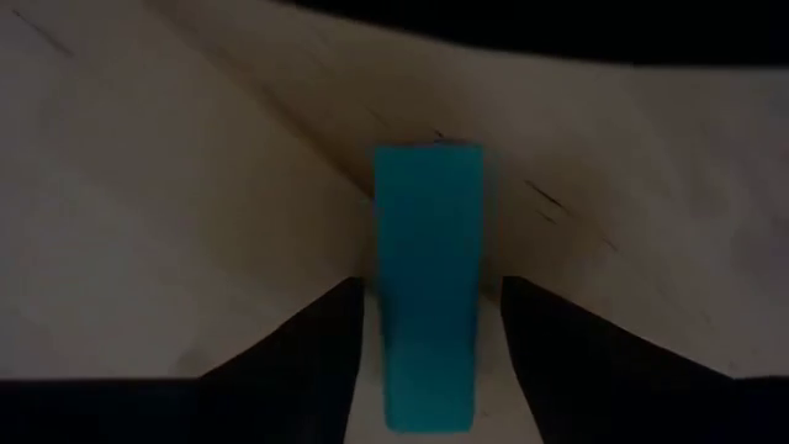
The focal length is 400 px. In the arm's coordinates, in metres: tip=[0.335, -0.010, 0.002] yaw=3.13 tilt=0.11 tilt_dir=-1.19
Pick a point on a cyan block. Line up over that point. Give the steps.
Cyan block: pixel (427, 284)
Going straight down, the gripper lands at: (434, 295)
Gap right in the picture ≈ -0.002 m
Gap up in the picture ≈ 0.009 m
Picture right, in the arm's axes = (cos(yaw), sin(yaw)) = (cos(3.13), sin(3.13)) = (-1.000, 0.012)
Picture up, in the arm's axes = (-sin(yaw), cos(yaw)) = (-0.012, -1.000)
Move = gap right × picture right + gap up × picture up = -0.002 × (-1.000, 0.012) + 0.009 × (-0.012, -1.000) = (0.002, -0.009) m
New position = tip + move = (0.335, -0.010) + (0.002, -0.009) = (0.337, -0.019) m
Distance to move = √(0.002² + (-0.009)²) = 0.009 m
Lined up before the move (within 0.02 m)? 0.009 < 0.02, so yes
